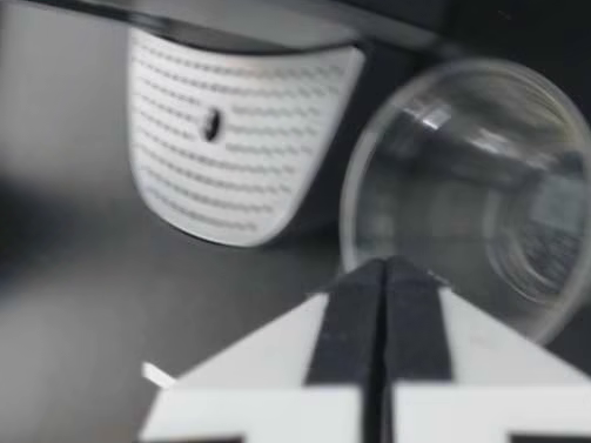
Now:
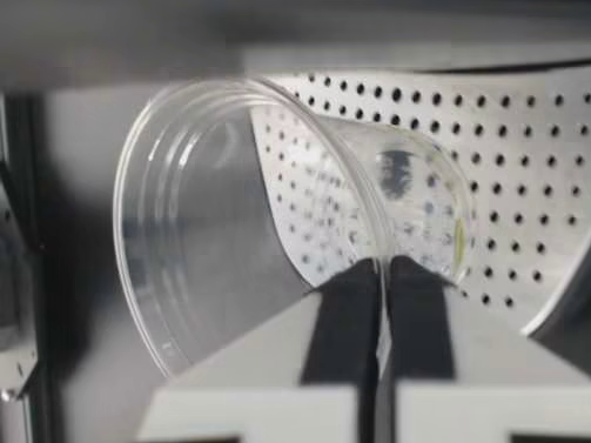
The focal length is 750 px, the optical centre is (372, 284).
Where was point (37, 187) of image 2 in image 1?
out of view
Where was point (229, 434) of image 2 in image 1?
on the gripper
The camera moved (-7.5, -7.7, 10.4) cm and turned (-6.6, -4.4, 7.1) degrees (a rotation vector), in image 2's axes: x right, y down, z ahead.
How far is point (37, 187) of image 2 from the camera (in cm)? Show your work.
In image 1: out of view, so can't triangulate
Depth ~ 57.5 cm
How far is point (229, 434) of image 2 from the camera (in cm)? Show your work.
In image 1: it moves with the camera, so can't triangulate
Depth ~ 6.6 cm
